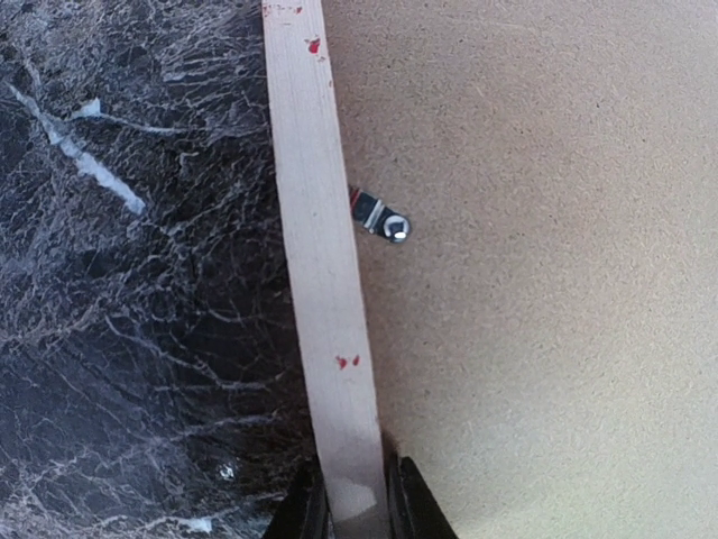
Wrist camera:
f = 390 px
Query: If you stretched a string from point 468,198 straight to point 97,127, how long would it be in cm? A rough figure will do. Don't use digits.
Result: Eleven centimetres
Query: Give me the range from the camera to point 430,518. Use cm. A rough figure will do. Don't use digits.
Result: Six centimetres
Query: Tell me the distance from the camera to point 97,127. Use cm. A rough figure will do. Don't use digits.
Result: Ten centimetres
Query: Give me the range from the camera to point 347,255. Use cm. A rough figure will do. Don't use digits.
Result: Nine centimetres
Query: What is the distance between the camera and point 468,198 in cm? A rough figure will do. Don't use digits.
Result: Ten centimetres
